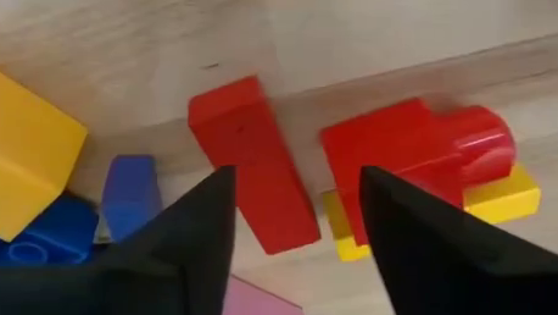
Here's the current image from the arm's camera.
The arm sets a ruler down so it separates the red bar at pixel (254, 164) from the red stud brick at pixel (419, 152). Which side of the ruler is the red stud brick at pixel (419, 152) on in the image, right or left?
Right.
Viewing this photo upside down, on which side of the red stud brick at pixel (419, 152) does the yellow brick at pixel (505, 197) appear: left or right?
Left.
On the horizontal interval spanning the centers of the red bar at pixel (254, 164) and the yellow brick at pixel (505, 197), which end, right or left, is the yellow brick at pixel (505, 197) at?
Right.
